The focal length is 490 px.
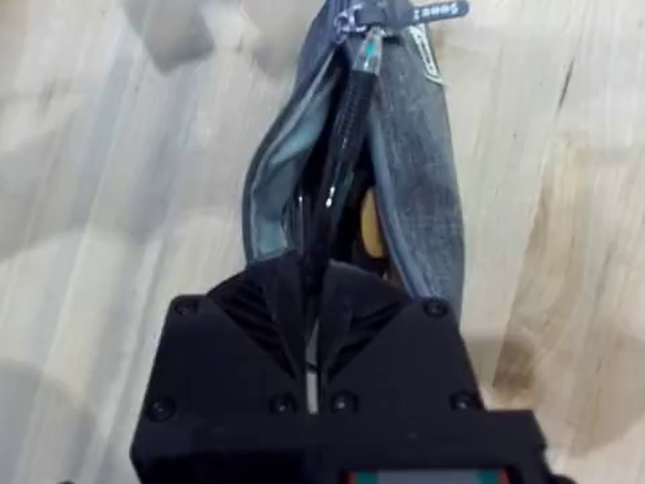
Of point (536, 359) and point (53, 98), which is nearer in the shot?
point (536, 359)

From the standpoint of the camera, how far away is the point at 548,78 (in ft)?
1.02

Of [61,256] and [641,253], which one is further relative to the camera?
[61,256]

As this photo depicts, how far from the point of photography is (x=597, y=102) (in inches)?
12.11

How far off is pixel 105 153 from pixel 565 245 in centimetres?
30.4

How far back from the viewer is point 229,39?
329mm

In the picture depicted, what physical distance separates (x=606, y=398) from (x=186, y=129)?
311 millimetres

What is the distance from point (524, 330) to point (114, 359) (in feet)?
0.86

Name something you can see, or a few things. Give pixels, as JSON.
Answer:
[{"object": "black pen", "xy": [333, 160]}]

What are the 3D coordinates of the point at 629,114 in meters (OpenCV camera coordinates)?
(0.188, -0.078, 0.306)

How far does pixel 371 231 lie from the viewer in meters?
0.28

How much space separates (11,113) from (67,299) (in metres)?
0.14

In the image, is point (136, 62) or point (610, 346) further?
point (136, 62)

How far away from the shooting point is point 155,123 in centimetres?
33.0

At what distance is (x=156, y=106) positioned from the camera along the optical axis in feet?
1.08

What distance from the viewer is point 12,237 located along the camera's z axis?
33.3 cm

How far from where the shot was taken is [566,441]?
29.8cm

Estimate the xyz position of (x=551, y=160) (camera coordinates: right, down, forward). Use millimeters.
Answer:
(141, -50, 308)
